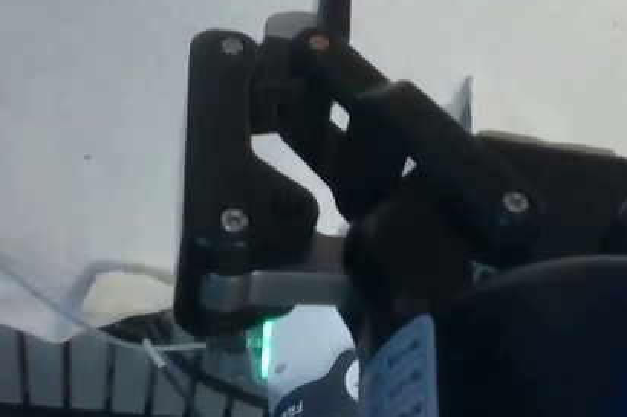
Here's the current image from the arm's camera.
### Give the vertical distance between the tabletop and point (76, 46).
0.0 cm

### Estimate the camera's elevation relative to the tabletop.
47.2 cm

